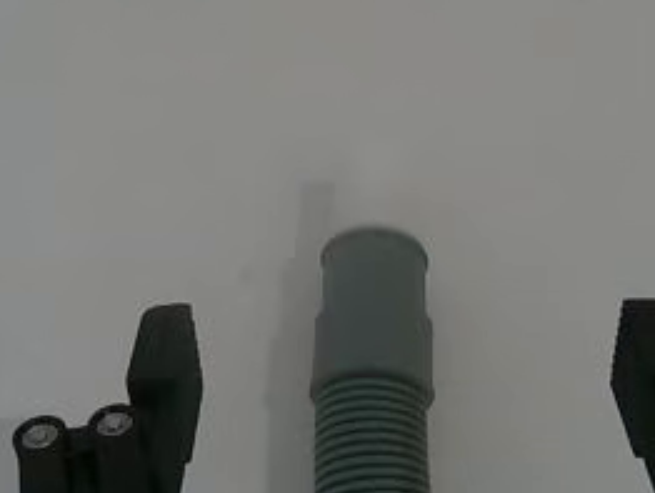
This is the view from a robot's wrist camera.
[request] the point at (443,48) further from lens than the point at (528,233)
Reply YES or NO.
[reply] YES
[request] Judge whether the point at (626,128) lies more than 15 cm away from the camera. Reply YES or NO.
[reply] YES
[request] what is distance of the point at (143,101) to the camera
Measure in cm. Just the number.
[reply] 29.1
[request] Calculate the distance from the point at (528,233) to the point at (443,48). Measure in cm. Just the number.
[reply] 6.9
